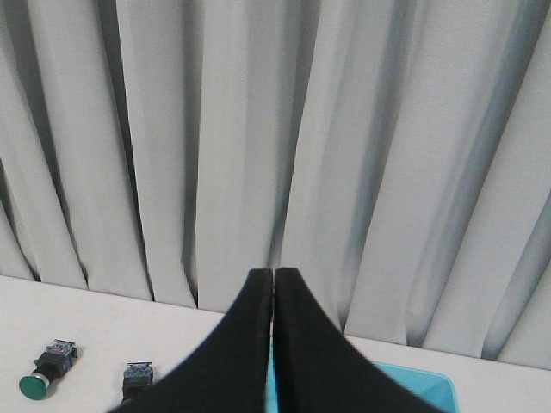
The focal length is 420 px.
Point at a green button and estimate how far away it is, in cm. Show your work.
Location: (31, 386)
Opposite edges: (19, 388), (46, 388)
Span in the image = 46 − 19 = 27 px
Physical span ≈ 3.5 cm
Distance = focal length × physical span / span in the image = 420 × 3.5 / 27 = 54.4 cm
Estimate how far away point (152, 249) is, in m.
0.656
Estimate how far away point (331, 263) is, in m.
0.627
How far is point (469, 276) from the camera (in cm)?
57.6
